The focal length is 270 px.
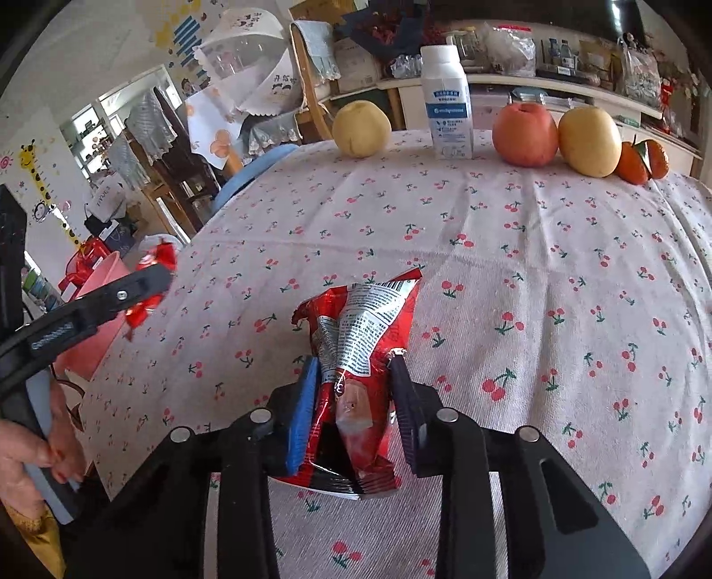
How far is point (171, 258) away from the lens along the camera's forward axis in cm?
14.9

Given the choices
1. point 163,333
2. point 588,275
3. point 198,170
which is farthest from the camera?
point 198,170

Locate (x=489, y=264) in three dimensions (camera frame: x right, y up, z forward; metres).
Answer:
(0.084, 0.020, 0.162)

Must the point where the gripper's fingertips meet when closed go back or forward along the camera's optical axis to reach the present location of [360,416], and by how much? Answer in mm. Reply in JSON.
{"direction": "back", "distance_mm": 33}

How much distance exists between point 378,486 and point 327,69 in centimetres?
153.5

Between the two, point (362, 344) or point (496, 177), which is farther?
point (496, 177)

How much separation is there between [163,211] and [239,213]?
6.287 feet

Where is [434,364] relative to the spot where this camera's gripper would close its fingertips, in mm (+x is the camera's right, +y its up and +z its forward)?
(37, 2, 2)

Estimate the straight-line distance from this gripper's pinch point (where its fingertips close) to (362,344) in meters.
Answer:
0.02

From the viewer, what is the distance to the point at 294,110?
111.5cm

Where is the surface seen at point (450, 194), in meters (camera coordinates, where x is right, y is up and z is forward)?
(0.083, 0.090, 0.225)

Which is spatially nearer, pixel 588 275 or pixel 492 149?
pixel 588 275

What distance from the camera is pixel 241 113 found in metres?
1.01

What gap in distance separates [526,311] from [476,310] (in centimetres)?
3.0

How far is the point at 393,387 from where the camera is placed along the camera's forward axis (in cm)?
9.6

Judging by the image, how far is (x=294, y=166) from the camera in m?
0.39

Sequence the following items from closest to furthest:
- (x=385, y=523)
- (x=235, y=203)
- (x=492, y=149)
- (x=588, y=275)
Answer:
(x=385, y=523)
(x=588, y=275)
(x=492, y=149)
(x=235, y=203)

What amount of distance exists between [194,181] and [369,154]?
140.7cm

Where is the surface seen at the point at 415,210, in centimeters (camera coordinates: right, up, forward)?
(4.9, 7.2, 22.2)

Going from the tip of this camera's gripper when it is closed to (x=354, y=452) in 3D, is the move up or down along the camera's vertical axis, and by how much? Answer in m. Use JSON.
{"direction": "down", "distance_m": 0.021}

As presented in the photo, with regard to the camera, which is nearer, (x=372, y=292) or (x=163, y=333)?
(x=372, y=292)

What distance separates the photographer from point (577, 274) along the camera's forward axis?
0.14 meters

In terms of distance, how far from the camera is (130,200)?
2.30 meters

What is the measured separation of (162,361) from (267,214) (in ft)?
0.65

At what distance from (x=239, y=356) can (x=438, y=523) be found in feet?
0.51

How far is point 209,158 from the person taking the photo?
1082 mm

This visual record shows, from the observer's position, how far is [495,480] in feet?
0.28
